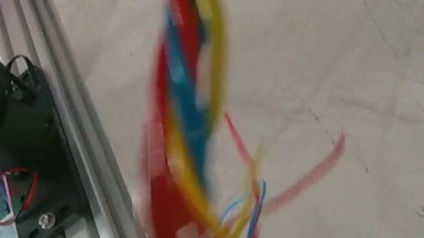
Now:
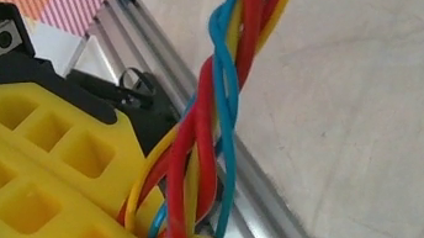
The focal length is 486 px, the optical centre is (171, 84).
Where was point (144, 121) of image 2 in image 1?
[25, 117]
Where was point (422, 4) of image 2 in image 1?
[308, 90]
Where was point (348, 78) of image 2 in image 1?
[230, 134]
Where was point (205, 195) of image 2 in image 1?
on the gripper
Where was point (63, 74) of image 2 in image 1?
out of view
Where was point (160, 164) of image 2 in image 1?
on the gripper
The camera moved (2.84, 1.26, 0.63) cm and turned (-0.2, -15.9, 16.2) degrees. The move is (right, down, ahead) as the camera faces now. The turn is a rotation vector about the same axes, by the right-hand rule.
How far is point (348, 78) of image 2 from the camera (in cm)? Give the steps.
In image 1: (230, 134)
Lens distortion: small
With the camera's turn undone = (230, 134) rotated by (0.2, 15.9, -16.2) degrees = (386, 96)
Shift in x = 386 − 348 = 38 px
Pixels from centre = 386 − 171 = 215 px
Depth = (focal length × move right − pixels from centre × move ahead) / shift = (486 × 2.84 − 215 × 0.63) / 38 = (1380.24 − 135.45) / 38 = 1244.79 / 38 = 32.8 cm
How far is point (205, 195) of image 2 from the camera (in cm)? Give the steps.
In image 1: it moves with the camera, so can't triangulate
Depth ≈ 9.5 cm
